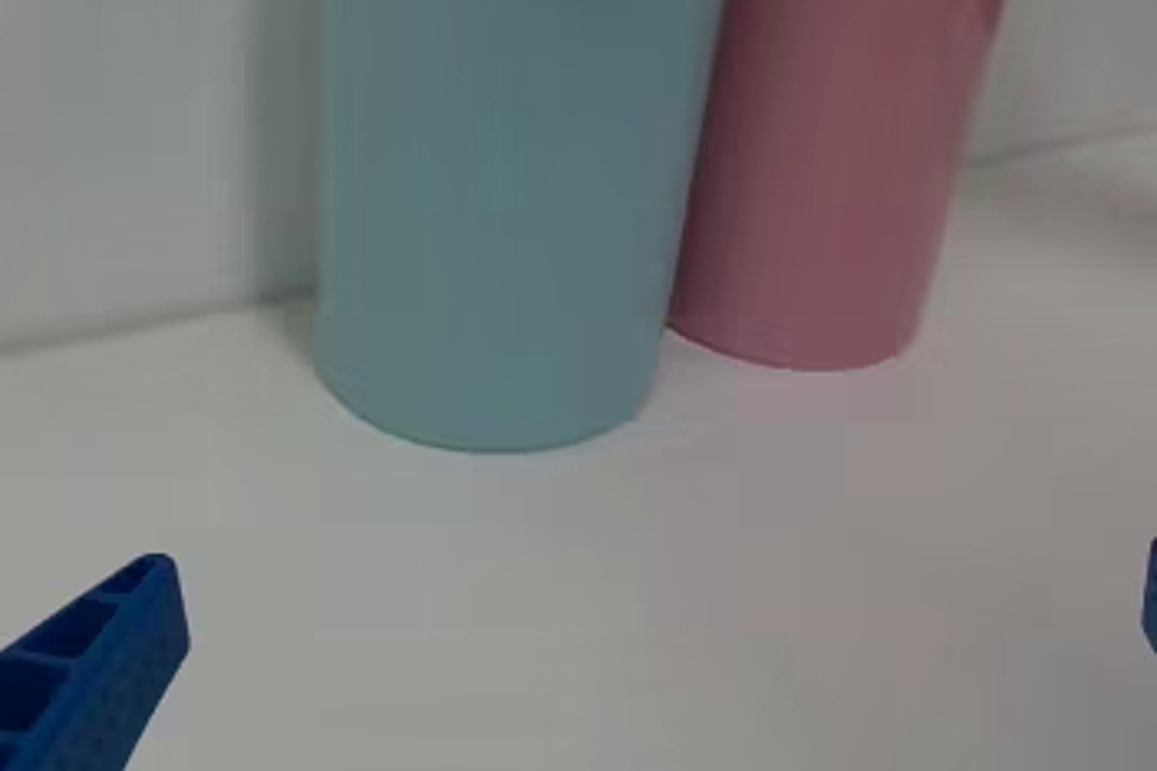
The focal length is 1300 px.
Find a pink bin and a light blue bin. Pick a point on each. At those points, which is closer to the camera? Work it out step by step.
Pink bin: pixel (855, 37), depth ≈ 51.3 cm
Light blue bin: pixel (515, 84), depth ≈ 42.9 cm
Depths: 42.9 < 51.3
Closer to the camera: light blue bin
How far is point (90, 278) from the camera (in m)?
0.523
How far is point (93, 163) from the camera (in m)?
0.509
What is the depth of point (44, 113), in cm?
49.2
